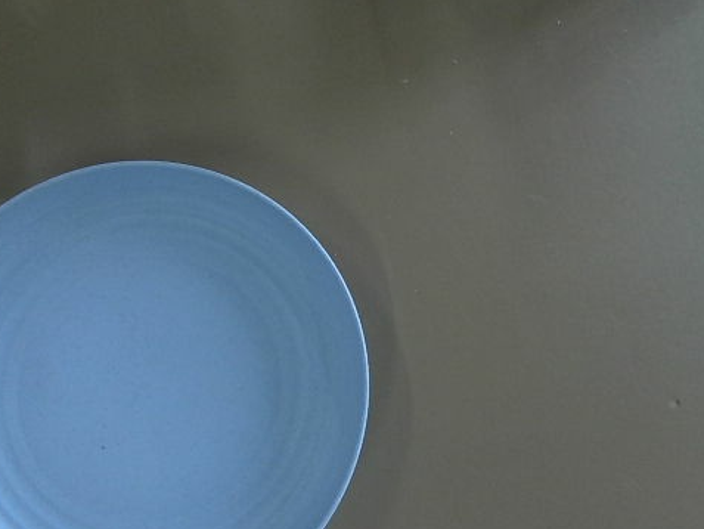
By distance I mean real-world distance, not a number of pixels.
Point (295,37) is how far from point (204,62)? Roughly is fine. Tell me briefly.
5 cm
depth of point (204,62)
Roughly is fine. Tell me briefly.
About 39 cm from the camera.
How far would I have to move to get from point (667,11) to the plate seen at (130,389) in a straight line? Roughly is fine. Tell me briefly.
38 cm or so.
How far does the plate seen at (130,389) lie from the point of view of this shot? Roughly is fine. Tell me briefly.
36 cm or so.
